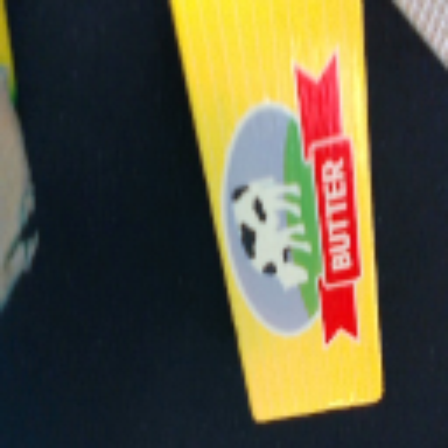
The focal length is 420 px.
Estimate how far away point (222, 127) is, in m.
0.086
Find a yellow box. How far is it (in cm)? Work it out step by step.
Location: (278, 89)
Edges: (215, 210), (369, 202)
Size in pixels = sqrt((369 - 215)^2 + (210 - 202)^2) = 154 px
Physical size: about 3.3 cm
Distance from the camera = focal length * physical size / size in pixels = 420 * 3.3 / 154 = 9.0 cm
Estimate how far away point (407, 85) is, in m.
0.101
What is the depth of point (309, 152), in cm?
8.9
